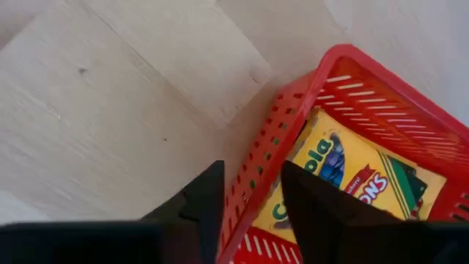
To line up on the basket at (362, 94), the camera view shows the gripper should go up.
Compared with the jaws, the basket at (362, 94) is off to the right.
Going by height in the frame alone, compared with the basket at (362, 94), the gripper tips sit lower.
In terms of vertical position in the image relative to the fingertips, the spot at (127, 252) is further down.
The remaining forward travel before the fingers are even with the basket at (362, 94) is 0.3 inches.
